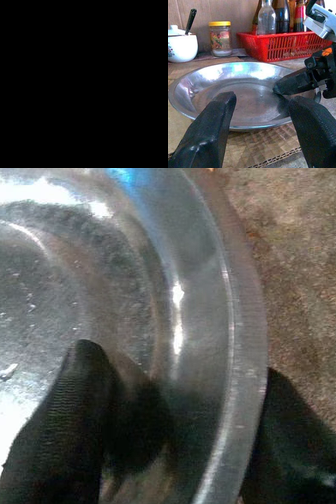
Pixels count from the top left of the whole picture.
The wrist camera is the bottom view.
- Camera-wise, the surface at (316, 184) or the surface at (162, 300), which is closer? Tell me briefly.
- The surface at (162, 300) is closer.
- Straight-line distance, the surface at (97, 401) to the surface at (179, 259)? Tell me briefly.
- Around 0.055m.
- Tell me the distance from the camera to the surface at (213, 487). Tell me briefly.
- It's roughly 0.065m from the lens.
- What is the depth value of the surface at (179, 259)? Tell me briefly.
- Estimated at 0.109m.
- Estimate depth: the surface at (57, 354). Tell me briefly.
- Approximately 0.111m.
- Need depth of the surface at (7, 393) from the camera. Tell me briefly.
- The camera is 0.106m from the surface at (7, 393).
